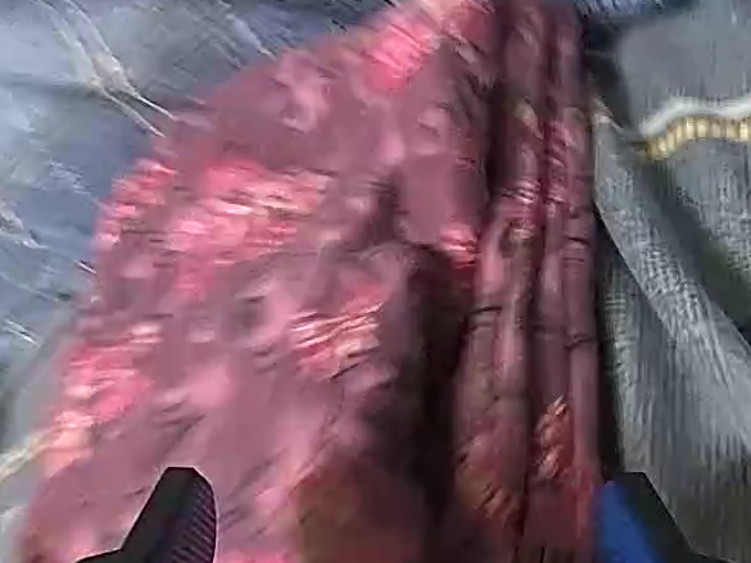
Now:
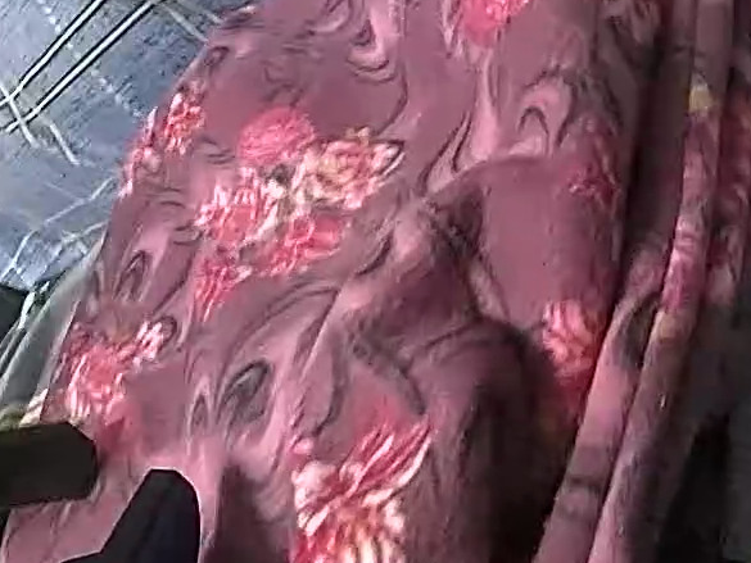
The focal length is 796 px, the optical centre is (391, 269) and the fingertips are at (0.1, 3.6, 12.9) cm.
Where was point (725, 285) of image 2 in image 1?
[554, 213]
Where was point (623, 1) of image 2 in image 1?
[474, 63]
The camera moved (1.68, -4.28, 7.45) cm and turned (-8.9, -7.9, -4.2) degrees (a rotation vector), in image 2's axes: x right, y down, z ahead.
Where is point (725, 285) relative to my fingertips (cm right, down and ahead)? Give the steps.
Same point in image 1: (554, 213)
Lens distortion: large, but it mostly cancels out here
Corrected for the turn = (554, 213) rotated by (8.9, 7.9, 4.2) degrees = (686, 99)
Parallax in y = 99 - 285 = -186 px
Pixels from centre = 99 - 269 = -170 px
Depth = (focal length * move down - pixels from centre * move ahead) / parallax = (796 * (-4.28) - (-170) * 7.45) / (-186) = (-3406.88 - (-1266.5)) / (-186) = -2140.38 / (-186) = 11.5 cm
Right of the camera: about 5.2 cm
Down from the camera: about 0.2 cm
Offset = (right, down, depth) - fingertips = (5.2, 0.2, 11.5) - (0.1, 3.6, 12.9) = (5.1, -3.4, -1.4) cm
Between the fingers? no
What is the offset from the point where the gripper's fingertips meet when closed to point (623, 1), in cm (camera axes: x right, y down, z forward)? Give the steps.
Same point in image 1: (474, 63)
Lens distortion: too large to triangulate
Depth by eye: about 12.2 cm
Right of the camera: about 3.8 cm
Down from the camera: about -4.4 cm
Offset = (right, down, depth) - fingertips = (3.8, -4.4, 12.2) - (0.1, 3.6, 12.9) = (3.7, -8.0, -0.7) cm
Between the fingers? no
